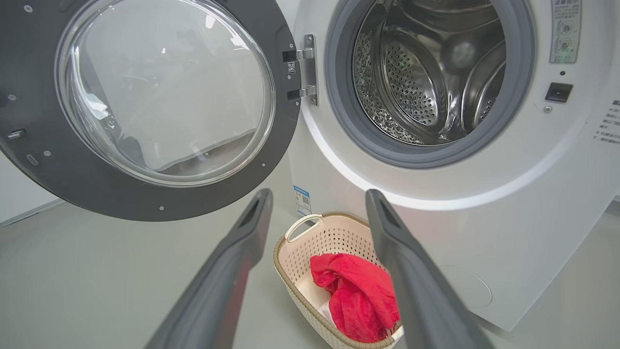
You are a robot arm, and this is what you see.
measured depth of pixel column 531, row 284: 35.3 cm
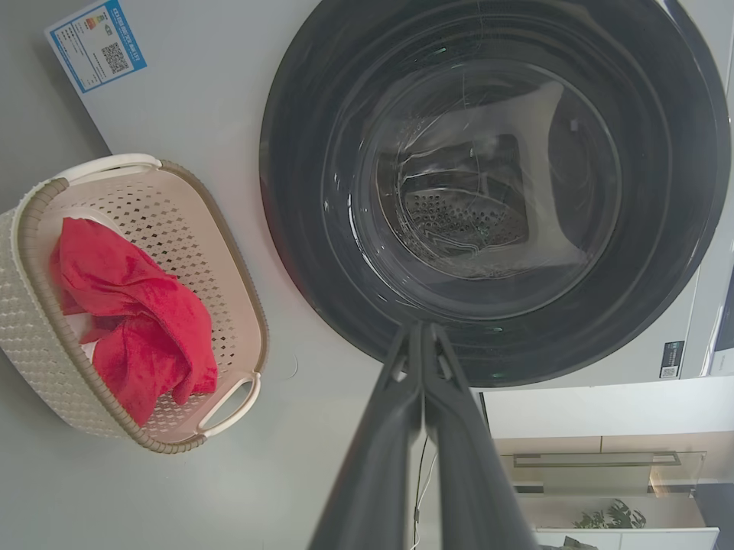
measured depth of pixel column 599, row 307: 38.7 cm
